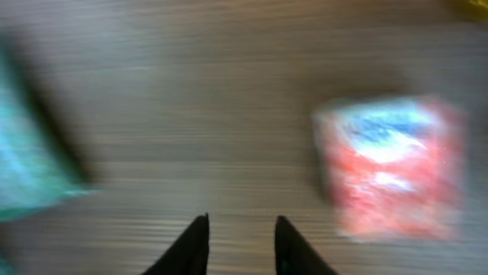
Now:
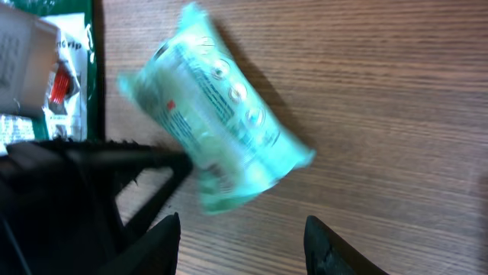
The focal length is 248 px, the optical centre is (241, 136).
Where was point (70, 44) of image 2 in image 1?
out of view
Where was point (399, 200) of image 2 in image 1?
[249, 144]
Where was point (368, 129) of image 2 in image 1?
[206, 79]
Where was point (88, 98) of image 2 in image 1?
out of view
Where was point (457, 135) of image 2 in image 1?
[282, 72]
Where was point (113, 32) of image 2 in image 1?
out of view
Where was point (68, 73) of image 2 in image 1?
out of view
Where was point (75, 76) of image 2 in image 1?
out of view
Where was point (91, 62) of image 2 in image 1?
out of view
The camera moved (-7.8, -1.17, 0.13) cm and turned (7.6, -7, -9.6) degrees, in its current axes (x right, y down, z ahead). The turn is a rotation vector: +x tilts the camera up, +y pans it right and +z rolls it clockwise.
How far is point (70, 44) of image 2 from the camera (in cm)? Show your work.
Same point in image 1: out of view, so can't triangulate
Depth by eye ≈ 20.6 cm
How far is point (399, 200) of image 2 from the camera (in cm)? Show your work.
Same point in image 1: (249, 144)
Lens distortion: small
With the camera's turn undone = (249, 144) rotated by (-7.6, 7, 9.6) degrees = (276, 181)
Disparity in x = 276 − 399 = -123 px
Pixels from centre = 276 − 241 = 35 px
Depth = (focal length × move right − pixels from centre × move ahead) ÷ disparity = (248 × (-7.8) − 35 × 0.13) ÷ (-123) = (-1934.4 − 4.55) ÷ (-123) = -1938.95 ÷ (-123) = 15.8 cm
